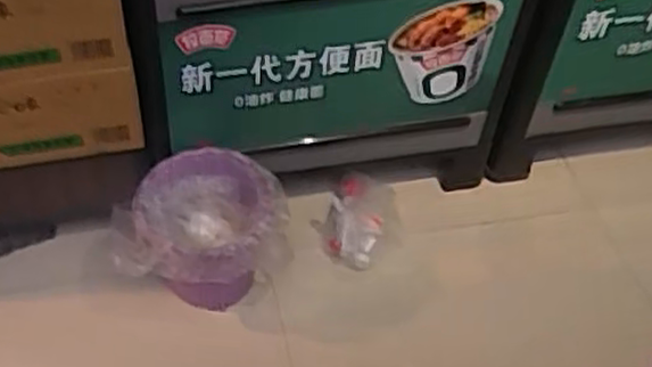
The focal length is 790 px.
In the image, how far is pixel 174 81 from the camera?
61.32 inches

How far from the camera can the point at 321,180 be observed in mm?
1829

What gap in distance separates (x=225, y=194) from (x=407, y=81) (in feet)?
1.436

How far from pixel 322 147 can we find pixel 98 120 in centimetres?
48.5

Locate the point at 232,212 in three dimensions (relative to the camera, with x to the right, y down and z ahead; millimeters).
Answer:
(-197, 61, 1642)

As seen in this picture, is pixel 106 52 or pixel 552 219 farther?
pixel 552 219

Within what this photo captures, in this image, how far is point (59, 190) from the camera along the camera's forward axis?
1630 mm

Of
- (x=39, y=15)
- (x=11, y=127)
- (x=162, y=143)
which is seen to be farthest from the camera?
(x=162, y=143)

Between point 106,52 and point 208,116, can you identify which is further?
point 208,116

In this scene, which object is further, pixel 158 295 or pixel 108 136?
pixel 158 295

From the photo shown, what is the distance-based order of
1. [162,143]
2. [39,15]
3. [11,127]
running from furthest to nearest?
[162,143] → [11,127] → [39,15]

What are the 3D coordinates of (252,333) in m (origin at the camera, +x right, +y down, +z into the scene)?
(-0.158, 0.316, 1.648)

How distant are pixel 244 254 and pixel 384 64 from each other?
18.74 inches

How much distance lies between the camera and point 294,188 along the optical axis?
1844 mm

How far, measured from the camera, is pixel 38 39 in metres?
1.390

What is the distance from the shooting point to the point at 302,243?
72.10 inches

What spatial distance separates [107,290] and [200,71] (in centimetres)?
57.7

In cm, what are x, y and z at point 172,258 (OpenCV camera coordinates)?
(-30.0, 14.5, 150.7)

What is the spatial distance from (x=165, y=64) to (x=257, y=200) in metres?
0.334

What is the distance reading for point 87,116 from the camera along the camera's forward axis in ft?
5.024

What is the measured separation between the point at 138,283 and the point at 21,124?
1.515 feet

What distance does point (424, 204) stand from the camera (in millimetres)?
1750

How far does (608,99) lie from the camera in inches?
71.28
